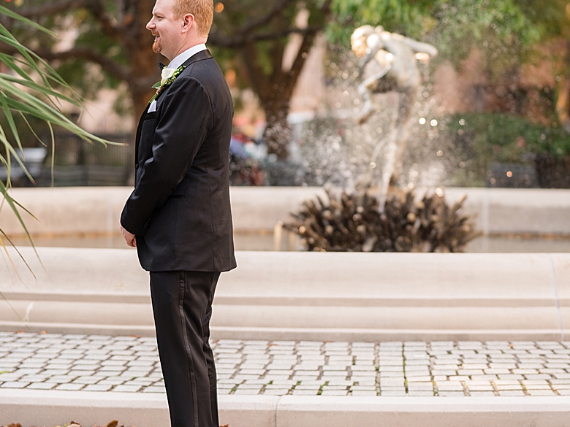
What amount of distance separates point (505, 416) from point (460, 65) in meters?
17.1

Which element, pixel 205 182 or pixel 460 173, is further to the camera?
pixel 460 173

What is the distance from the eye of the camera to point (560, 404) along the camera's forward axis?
5733mm

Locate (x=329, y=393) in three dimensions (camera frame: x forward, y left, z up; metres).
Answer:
(6.15, -0.23, -0.94)

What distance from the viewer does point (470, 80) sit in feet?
74.4

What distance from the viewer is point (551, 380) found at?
6.50m

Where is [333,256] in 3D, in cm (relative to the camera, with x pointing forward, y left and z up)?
(795, -33, -29)

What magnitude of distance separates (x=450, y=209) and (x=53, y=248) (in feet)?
13.6

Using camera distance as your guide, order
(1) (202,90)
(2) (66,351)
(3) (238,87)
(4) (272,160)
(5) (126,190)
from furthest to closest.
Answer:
(3) (238,87), (4) (272,160), (5) (126,190), (2) (66,351), (1) (202,90)

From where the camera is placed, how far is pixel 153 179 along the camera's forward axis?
4439mm

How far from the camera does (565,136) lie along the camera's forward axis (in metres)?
21.0

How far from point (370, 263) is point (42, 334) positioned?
2.31 meters

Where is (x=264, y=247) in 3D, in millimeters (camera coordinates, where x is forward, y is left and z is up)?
(12875, 227, -375)

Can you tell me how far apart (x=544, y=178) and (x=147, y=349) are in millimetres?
14012

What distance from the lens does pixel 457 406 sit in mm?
5746

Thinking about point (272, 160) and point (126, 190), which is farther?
point (272, 160)

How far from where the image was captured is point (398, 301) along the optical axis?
7.83m

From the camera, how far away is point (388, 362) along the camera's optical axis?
7.09 m

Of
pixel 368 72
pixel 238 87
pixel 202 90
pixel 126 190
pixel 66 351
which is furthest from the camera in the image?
pixel 238 87

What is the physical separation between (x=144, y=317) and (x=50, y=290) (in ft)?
2.39

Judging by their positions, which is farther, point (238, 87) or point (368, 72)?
point (238, 87)

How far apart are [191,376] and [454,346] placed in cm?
338

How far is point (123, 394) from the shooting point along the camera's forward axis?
6056 millimetres
